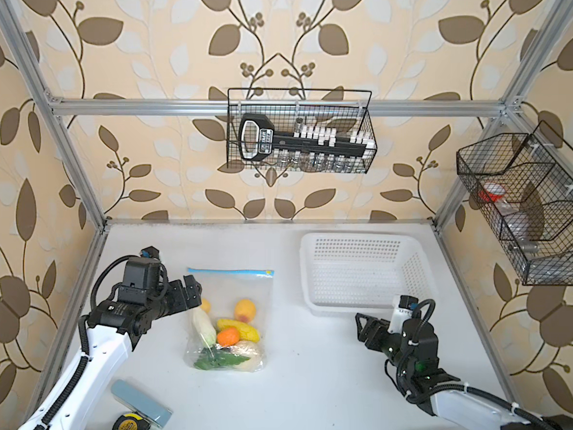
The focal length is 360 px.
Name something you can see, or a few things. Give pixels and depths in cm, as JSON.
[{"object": "grey blue flat plate", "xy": [137, 400], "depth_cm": 85.4}, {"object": "red capped item in basket", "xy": [495, 191], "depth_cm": 82.0}, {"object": "black socket tool set", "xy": [259, 139], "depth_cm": 85.6}]
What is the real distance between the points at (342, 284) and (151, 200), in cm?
68.1
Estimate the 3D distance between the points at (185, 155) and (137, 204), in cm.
28.0
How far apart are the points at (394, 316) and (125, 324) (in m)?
0.580
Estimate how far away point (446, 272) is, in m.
1.103
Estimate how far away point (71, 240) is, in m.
1.076
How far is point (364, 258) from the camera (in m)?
1.098
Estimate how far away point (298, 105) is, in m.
0.911
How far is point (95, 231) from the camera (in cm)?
126.3
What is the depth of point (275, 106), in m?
0.917
